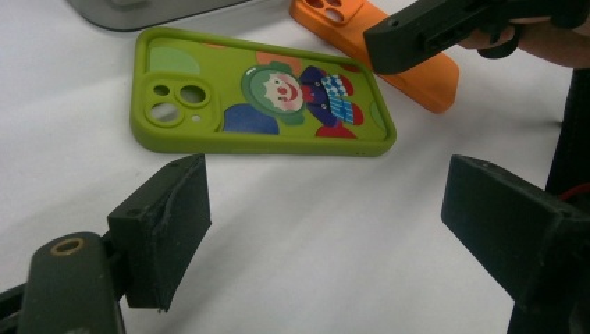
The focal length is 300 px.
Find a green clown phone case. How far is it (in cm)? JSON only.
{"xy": [234, 95], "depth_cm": 16.5}
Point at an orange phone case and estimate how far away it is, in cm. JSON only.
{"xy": [337, 18], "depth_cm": 23.9}
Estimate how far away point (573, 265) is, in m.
0.064
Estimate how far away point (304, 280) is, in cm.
13.9
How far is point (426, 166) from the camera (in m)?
0.208
